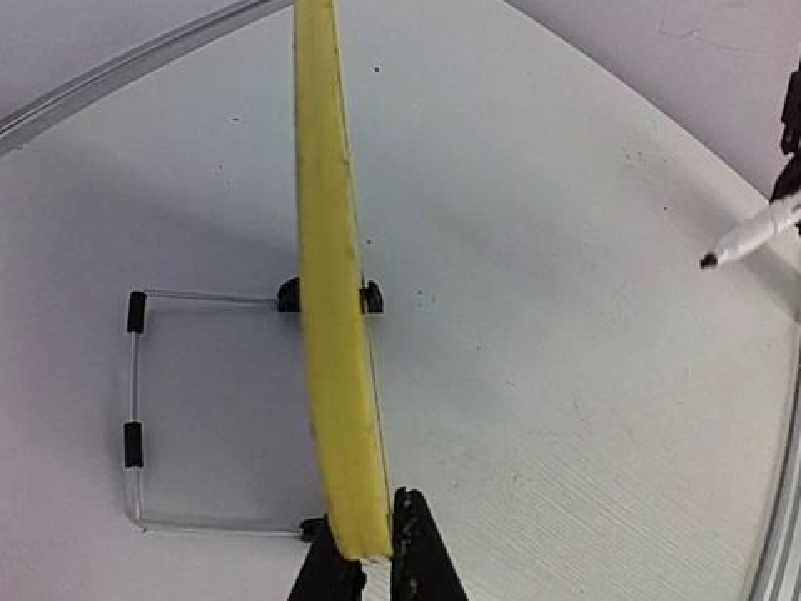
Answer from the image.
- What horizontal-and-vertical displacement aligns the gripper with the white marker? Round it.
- 5 inches to the right, 1 inch up
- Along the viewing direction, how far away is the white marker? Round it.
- Approx. 6 inches
